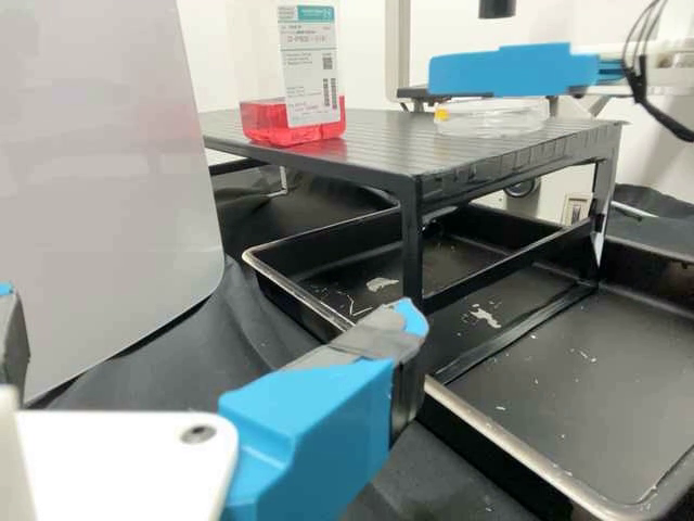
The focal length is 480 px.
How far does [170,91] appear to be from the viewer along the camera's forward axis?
1.296 ft

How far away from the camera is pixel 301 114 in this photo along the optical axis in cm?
39.1

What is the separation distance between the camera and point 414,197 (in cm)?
26.8

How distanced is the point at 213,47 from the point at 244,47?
2.164 feet

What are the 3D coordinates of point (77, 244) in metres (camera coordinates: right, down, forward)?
(-0.192, -0.013, 0.353)

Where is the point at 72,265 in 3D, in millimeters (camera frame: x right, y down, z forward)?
(-196, 2, 353)

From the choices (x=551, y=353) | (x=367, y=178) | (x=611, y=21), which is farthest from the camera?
(x=611, y=21)

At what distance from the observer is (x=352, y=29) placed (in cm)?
110.2

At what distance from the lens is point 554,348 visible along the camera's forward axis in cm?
37.1

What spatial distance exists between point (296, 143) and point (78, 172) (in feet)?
0.528

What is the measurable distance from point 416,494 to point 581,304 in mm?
257

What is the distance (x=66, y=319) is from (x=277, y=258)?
0.631 ft

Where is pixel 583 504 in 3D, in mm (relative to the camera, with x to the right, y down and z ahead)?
(97, 98, 199)

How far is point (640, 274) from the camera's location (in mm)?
428

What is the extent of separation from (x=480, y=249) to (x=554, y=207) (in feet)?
0.371

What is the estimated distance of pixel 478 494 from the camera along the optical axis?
0.830ft

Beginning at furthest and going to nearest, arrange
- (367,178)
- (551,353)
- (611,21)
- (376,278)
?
(611,21) > (376,278) > (551,353) > (367,178)

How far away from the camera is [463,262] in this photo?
528 millimetres

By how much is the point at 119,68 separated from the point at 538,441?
1.235 ft

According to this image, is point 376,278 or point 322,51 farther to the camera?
point 376,278

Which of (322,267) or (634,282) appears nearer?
(634,282)

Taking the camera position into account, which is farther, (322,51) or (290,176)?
(290,176)

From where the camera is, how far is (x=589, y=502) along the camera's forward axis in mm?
199
